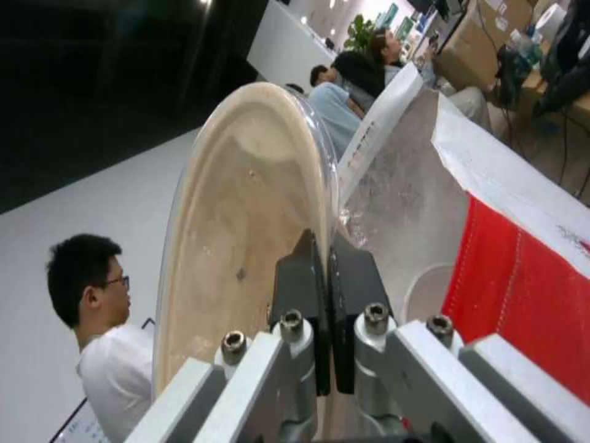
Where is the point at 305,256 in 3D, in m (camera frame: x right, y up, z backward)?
(0.004, -0.010, -0.120)

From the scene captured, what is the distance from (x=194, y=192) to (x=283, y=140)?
0.238 ft

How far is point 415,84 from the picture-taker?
0.296 metres

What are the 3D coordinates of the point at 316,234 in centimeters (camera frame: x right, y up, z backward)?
(0.9, -0.3, -13.0)

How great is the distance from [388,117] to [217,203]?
0.210 m

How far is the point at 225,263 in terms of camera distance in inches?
8.13

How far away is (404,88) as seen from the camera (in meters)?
0.305

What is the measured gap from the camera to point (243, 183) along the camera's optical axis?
0.191 meters

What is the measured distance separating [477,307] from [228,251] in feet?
0.487

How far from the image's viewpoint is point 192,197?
7.88 inches

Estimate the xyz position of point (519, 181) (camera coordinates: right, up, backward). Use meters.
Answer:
(0.169, 0.024, -0.225)

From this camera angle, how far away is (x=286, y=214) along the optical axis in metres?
0.181

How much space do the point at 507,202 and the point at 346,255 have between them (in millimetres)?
126

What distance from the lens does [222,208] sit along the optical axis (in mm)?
201

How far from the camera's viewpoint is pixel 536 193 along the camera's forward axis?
23.0cm

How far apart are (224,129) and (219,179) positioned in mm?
26

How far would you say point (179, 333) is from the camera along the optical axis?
0.211 metres
